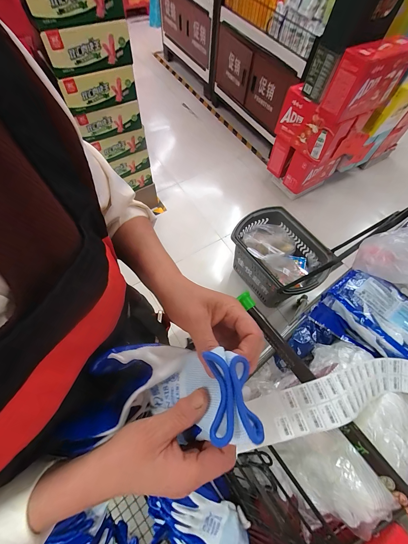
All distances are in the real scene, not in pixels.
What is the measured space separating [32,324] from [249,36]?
2.12m

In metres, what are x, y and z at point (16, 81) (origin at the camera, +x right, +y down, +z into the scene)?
(-0.131, -0.134, 0.165)

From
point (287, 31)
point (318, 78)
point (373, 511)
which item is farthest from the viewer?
point (287, 31)

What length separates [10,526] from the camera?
0.662 feet

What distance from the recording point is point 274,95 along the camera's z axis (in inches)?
61.57

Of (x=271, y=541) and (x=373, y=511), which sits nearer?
(x=373, y=511)

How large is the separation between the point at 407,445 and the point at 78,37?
1.41 metres

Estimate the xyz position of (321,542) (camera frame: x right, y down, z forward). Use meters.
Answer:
(0.201, 0.464, 0.403)

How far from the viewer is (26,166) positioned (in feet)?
0.59

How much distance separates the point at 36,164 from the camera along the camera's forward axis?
7.29 inches

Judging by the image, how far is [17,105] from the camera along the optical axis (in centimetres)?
16.7

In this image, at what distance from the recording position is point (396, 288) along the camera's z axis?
0.53m

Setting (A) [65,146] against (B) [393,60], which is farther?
(B) [393,60]

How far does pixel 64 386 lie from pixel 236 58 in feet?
7.40

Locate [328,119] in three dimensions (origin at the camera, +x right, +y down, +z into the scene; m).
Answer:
(0.660, -0.813, 1.249)

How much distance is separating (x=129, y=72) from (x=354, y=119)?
1.14 m

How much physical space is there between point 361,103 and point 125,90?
113.2 centimetres

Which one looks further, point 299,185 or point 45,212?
point 299,185

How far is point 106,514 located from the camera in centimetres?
62.6

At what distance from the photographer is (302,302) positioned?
1323 mm

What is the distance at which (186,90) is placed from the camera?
7.368 ft

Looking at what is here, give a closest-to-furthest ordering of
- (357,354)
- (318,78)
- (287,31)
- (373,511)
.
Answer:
(373,511) → (357,354) → (318,78) → (287,31)

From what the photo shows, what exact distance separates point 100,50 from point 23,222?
3.450 feet
